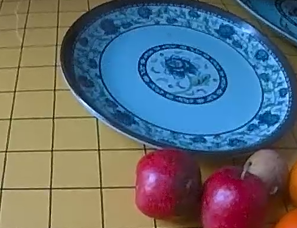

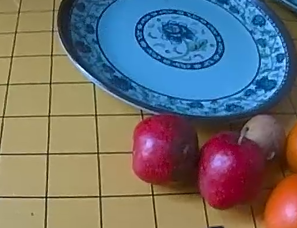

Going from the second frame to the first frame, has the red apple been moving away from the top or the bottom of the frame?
The top
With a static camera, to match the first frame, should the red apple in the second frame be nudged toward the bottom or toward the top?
Toward the bottom
